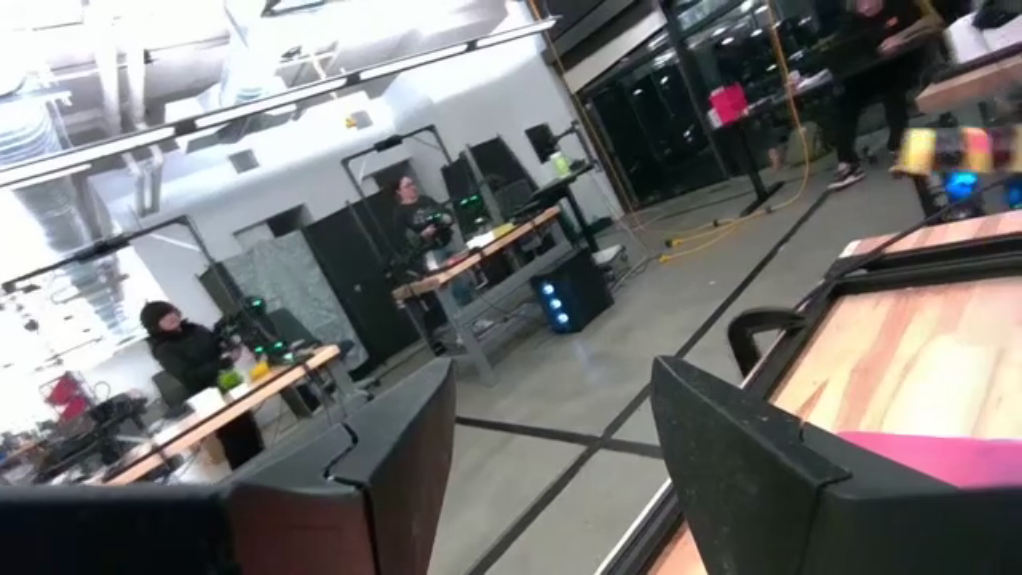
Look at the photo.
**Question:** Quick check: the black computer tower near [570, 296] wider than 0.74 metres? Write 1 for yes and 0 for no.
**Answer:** 0

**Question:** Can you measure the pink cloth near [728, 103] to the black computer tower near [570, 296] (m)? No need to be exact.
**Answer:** 1.84

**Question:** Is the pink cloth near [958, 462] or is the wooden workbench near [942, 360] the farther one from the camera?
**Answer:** wooden workbench

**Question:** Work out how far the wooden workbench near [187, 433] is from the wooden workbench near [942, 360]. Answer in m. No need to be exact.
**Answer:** 2.52

